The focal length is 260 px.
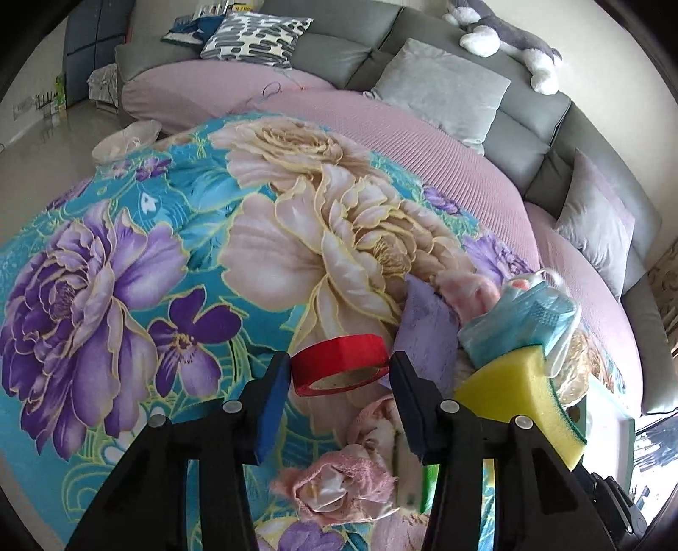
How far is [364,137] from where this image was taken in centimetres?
40.8

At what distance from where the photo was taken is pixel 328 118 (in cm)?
42.5

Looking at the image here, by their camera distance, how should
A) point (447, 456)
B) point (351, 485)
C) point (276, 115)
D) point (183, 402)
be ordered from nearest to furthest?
point (447, 456)
point (351, 485)
point (183, 402)
point (276, 115)

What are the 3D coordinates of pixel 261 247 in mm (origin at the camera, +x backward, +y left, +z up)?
(-199, 61, 35)

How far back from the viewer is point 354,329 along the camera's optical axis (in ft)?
0.620

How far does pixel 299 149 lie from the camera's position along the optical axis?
297mm

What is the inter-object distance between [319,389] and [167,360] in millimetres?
96

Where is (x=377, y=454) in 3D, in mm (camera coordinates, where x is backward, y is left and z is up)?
(-117, -21, -85)

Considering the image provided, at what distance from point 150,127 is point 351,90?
743 mm

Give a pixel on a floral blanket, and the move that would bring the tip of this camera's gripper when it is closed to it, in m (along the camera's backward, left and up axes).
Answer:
(127, 237), offset (-0.032, 0.177, 0.081)

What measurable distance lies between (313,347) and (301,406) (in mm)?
60

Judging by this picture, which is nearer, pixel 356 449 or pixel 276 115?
pixel 356 449

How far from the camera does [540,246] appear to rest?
1.648 feet

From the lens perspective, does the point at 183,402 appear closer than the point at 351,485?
No

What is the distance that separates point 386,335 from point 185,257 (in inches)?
6.53

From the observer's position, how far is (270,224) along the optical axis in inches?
8.33

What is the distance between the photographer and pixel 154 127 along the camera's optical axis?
544 millimetres

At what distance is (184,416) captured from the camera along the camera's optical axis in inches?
4.70
